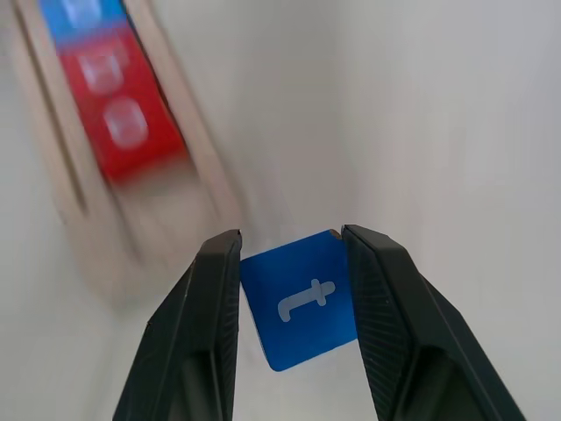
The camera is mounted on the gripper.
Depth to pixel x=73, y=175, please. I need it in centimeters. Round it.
12 cm.
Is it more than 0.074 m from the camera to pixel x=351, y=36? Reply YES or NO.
YES.
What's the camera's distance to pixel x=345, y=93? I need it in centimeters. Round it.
15 cm.
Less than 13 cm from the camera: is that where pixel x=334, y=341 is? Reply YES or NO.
YES.
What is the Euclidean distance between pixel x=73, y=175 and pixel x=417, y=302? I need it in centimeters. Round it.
12 cm.
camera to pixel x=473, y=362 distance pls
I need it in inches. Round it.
2 in.
